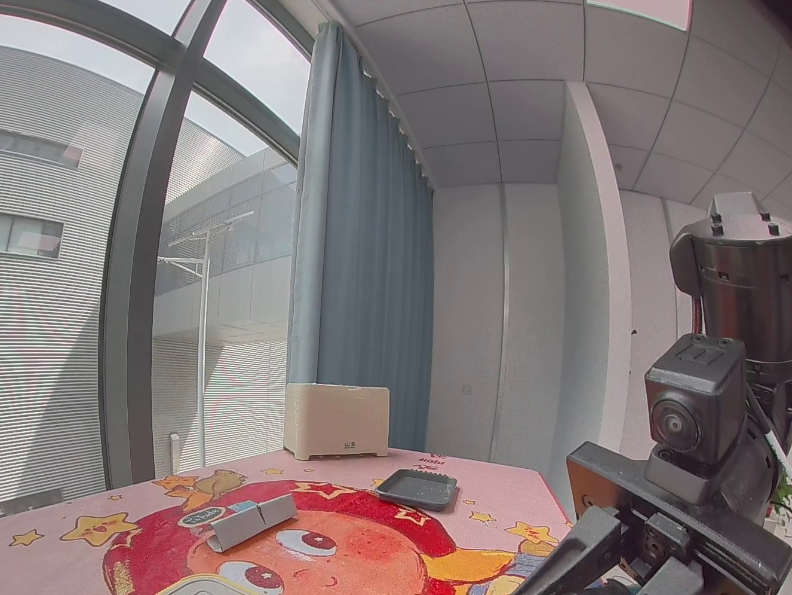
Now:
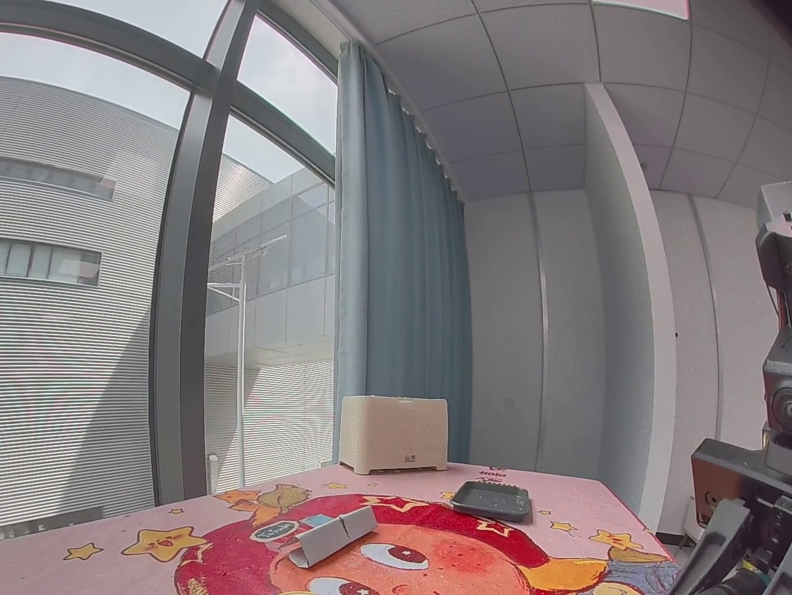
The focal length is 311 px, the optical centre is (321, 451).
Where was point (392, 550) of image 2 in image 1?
[305, 536]
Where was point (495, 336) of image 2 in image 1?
[456, 323]
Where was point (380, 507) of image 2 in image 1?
[308, 494]
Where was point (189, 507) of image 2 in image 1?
[128, 493]
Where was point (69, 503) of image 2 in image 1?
[28, 485]
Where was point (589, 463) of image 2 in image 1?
[541, 453]
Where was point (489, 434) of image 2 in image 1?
[445, 420]
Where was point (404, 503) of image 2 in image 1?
[333, 490]
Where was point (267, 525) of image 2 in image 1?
[197, 511]
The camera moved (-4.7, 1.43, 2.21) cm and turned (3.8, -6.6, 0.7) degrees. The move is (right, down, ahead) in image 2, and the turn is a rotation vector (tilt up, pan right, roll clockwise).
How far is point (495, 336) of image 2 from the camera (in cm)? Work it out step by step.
Same point in image 1: (456, 323)
Lens distortion: too large to triangulate
Depth by eye ~ 232.7 cm
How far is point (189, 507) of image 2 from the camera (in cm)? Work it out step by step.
Same point in image 1: (128, 493)
Lens distortion: too large to triangulate
Depth by eye ~ 39.4 cm
